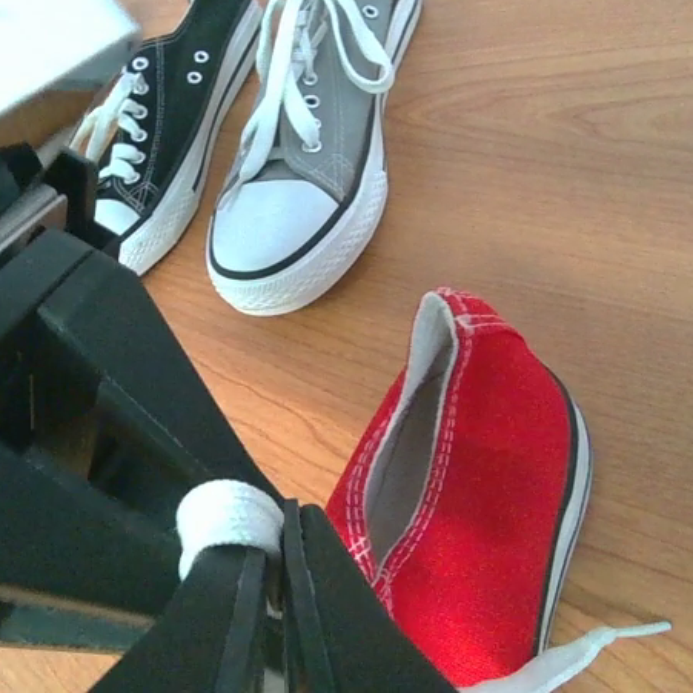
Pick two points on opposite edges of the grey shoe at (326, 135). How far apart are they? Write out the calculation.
Real size ≈ 6.7 cm
Endpoints: (251, 117), (384, 149)
Size in the image = √((384 − 251)² + (149 − 117)²) = 137 px
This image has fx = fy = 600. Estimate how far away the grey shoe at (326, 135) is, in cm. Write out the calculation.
Depth = focal length × real size ÷ size in the image = 600 × 6.7 ÷ 137 = 29.3 cm
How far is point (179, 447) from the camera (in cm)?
10.1
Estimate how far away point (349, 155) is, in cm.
28.2
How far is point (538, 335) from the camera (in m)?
0.234
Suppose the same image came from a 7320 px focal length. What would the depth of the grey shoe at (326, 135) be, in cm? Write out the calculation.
Depth = focal length × real size ÷ size in the image = 7320 × 6.7 ÷ 137 = 358.0 cm
